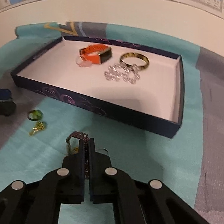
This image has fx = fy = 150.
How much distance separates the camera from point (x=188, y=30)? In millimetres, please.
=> Looks like 280 millimetres.
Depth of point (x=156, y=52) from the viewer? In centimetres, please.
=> 28.1 centimetres from the camera.
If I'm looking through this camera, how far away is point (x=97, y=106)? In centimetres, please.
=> Estimated at 18.6 centimetres.
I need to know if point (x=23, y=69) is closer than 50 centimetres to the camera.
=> yes
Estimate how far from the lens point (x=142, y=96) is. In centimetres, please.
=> About 22.5 centimetres from the camera.
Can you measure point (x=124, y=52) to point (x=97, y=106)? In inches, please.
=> I'd say 7.0 inches.
